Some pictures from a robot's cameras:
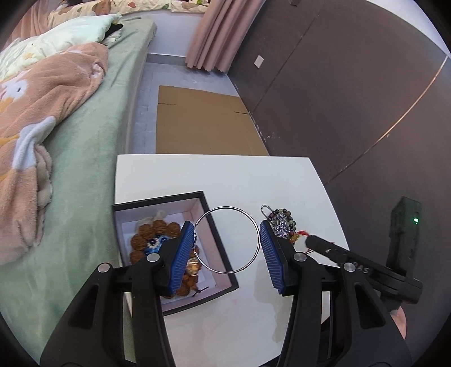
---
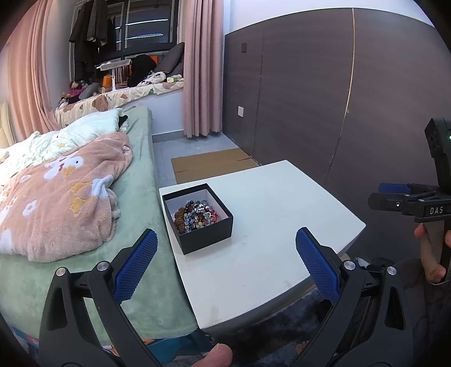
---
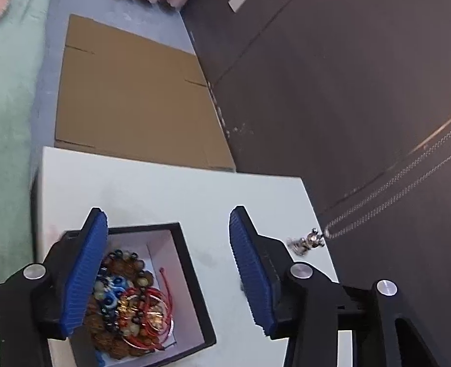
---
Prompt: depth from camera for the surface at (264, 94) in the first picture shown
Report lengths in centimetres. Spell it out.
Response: One hundred eleven centimetres.

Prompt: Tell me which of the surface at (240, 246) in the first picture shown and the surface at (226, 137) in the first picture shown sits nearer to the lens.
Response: The surface at (240, 246) in the first picture shown.

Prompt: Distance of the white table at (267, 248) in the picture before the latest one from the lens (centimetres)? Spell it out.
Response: Thirty-two centimetres.

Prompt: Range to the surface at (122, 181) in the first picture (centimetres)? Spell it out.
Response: Twenty-two centimetres.

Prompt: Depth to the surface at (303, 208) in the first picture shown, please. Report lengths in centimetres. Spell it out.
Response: Thirty-three centimetres.

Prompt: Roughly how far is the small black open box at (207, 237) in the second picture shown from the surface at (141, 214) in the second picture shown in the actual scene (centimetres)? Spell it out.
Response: Nineteen centimetres.

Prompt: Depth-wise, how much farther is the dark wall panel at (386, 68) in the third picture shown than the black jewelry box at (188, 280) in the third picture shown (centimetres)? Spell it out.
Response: Fifty-one centimetres.

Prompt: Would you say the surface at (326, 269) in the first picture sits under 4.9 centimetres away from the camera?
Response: No.

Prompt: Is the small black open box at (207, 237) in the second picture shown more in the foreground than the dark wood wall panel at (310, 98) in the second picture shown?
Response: Yes.

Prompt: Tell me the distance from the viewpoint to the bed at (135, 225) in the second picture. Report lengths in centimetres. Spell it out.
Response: Thirty-five centimetres.

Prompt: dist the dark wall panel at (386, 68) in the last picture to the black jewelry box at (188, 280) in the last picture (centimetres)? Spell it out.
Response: Eighty-four centimetres.

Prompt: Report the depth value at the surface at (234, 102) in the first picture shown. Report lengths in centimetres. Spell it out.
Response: One hundred thirty centimetres.

